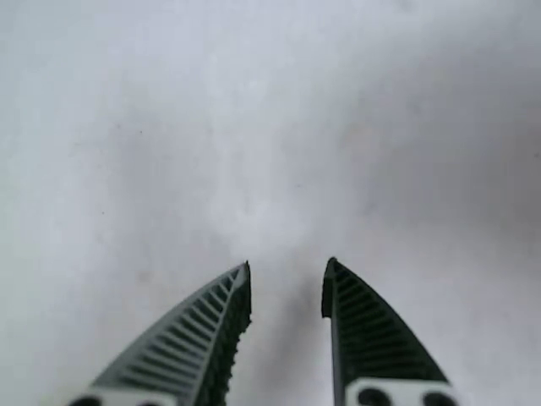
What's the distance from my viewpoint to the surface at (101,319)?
16.3 centimeters
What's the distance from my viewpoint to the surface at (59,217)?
18.1 centimeters
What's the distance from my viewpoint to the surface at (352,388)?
7.6 centimeters
